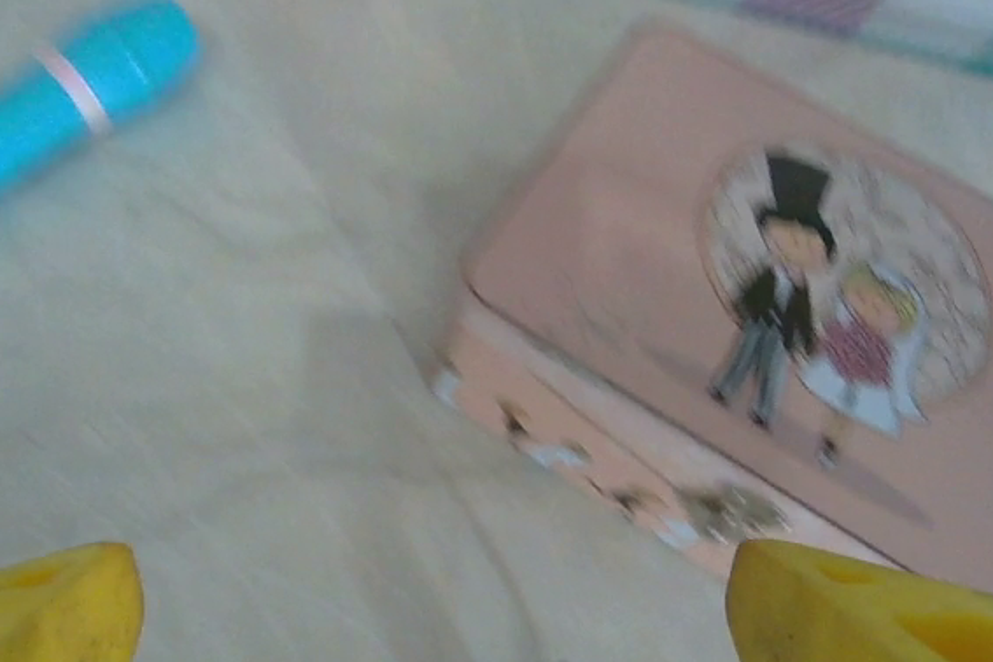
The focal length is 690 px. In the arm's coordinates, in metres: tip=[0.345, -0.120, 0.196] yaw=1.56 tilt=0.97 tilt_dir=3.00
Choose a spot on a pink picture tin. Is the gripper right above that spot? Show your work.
Pink picture tin: at (724, 317)
Where the gripper would land: (338, 656)
Offset right in the picture ≈ 0.120 m
Offset up in the picture ≈ 0.101 m
Picture right, in the arm's axes = (cos(yaw), sin(yaw)) = (cos(1.56), sin(1.56)) = (0.011, 1.000)
Picture up, in the arm's axes = (-sin(yaw), cos(yaw)) = (-1.000, 0.011)
Move = offset right * picture right + offset up * picture up = 0.120 * (0.011, 1.000) + 0.101 * (-1.000, 0.011) = (-0.100, 0.121) m
Target = tip + move = (0.345, -0.120) + (-0.100, 0.121) = (0.245, 0.001) m
Distance to move = sqrt((-0.100)^2 + 0.121^2) = 0.157 m
Lined up (within 0.02 m)? 0.157 >= 0.02, so no
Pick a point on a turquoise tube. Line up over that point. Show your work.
Turquoise tube: at (135, 48)
Where the gripper would land: (338, 656)
Offset right in the picture ≈ -0.110 m
Offset up in the picture ≈ 0.246 m
Picture right, in the arm's axes = (cos(yaw), sin(yaw)) = (cos(1.56), sin(1.56)) = (0.011, 1.000)
Picture up, in the arm's axes = (-sin(yaw), cos(yaw)) = (-1.000, 0.011)
Move = offset right * picture right + offset up * picture up = -0.110 * (0.011, 1.000) + 0.246 * (-1.000, 0.011) = (-0.247, -0.107) m
Target = tip + move = (0.345, -0.120) + (-0.247, -0.107) = (0.098, -0.227) m
Distance to move = sqrt((-0.247)^2 + (-0.107)^2) = 0.269 m
Already lined up (within 0.02 m)? 0.269 >= 0.02, so no
